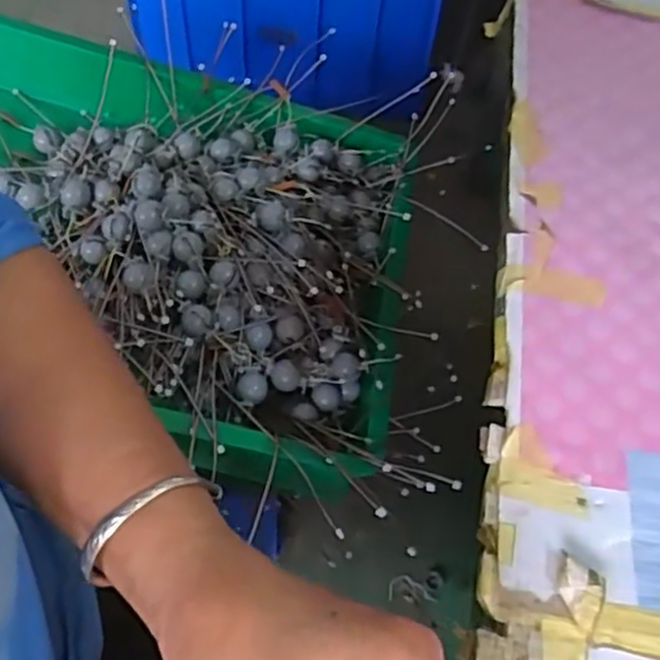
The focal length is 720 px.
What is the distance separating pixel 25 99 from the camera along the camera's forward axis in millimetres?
721

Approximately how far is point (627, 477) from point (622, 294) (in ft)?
0.31

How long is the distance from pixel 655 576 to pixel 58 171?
58.9 centimetres

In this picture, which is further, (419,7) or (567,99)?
(419,7)

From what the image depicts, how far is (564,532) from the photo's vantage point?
0.31 meters

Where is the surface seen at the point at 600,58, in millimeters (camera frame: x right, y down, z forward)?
(168, -170, 452)

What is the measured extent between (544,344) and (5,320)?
9.98 inches

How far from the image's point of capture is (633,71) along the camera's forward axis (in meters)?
0.45

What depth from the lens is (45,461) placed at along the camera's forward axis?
29.9 cm

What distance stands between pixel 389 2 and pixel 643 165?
0.91 m

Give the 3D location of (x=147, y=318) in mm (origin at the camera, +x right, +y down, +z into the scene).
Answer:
(-144, -10, 563)

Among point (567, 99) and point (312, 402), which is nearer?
point (567, 99)

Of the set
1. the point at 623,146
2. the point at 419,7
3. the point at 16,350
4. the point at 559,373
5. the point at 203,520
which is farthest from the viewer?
the point at 419,7

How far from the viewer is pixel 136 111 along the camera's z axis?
0.72 meters

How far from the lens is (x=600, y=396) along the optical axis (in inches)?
13.61

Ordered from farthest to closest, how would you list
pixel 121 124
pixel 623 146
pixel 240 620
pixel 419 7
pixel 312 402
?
pixel 419 7 > pixel 121 124 > pixel 312 402 > pixel 623 146 > pixel 240 620

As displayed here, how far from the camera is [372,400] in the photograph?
56.9cm

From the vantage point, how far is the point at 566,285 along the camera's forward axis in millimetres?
371

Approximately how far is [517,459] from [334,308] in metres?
0.30

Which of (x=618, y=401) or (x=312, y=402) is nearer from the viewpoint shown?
(x=618, y=401)

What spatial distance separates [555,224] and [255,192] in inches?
12.36

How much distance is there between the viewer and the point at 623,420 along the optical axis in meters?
0.34

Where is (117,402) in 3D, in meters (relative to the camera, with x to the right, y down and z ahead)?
(-0.091, 0.030, 0.307)
